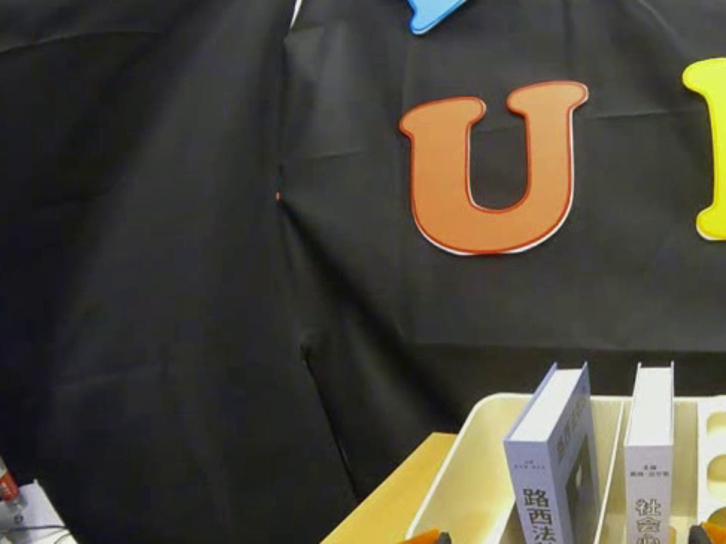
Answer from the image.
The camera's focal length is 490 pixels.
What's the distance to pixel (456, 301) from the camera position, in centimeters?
Its depth is about 69.2 centimeters.

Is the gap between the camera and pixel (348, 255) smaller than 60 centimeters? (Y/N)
N

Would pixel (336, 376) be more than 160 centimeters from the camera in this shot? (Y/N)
N

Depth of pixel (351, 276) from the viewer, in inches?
Somewhere near 31.5 inches.

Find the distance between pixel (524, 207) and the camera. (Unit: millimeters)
Maybe 608 millimeters.

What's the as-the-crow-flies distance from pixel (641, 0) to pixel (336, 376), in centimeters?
My estimate is 85.7 centimeters.

